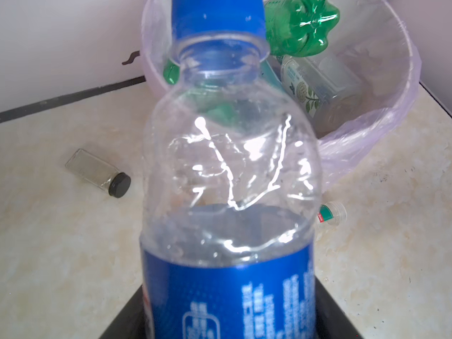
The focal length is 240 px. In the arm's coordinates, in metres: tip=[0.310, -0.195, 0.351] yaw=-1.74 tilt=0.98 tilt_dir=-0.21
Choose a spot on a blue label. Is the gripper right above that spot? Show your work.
Blue label: at (231, 318)
Spot straight below the gripper: (226, 292)
Error right in the image ≈ -0.001 m
Error up in the image ≈ -0.006 m
Image right, in the arm's axes = (cos(yaw), sin(yaw)) = (cos(-1.74), sin(-1.74)) = (-0.168, -0.986)
Image up, in the arm's axes = (-sin(yaw), cos(yaw)) = (0.986, -0.168)
Move = error right * image right + error up * image up = -0.001 * (-0.168, -0.986) + (-0.006) * (0.986, -0.168) = (-0.006, 0.002) m
Target = tip + move = (0.310, -0.195) + (-0.006, 0.002) = (0.304, -0.193) m
Distance to move = sqrt((-0.006)^2 + 0.002^2) = 0.006 m
Lined up (within 0.02 m)? 0.006 < 0.02, so yes
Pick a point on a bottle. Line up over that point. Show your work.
Bottle: at (212, 327)
Spot straight below the gripper: (226, 292)
Error right in the image ≈ -0.005 m
Error up in the image ≈ -0.008 m
Image right, in the arm's axes = (cos(yaw), sin(yaw)) = (cos(-1.74), sin(-1.74)) = (-0.168, -0.986)
Image up, in the arm's axes = (-sin(yaw), cos(yaw)) = (0.986, -0.168)
Move = error right * image right + error up * image up = -0.005 * (-0.168, -0.986) + (-0.008) * (0.986, -0.168) = (-0.007, 0.006) m
Target = tip + move = (0.310, -0.195) + (-0.007, 0.006) = (0.303, -0.189) m
Distance to move = sqrt((-0.007)^2 + 0.006^2) = 0.009 m
Lined up already (within 0.02 m)? 0.009 < 0.02, so yes
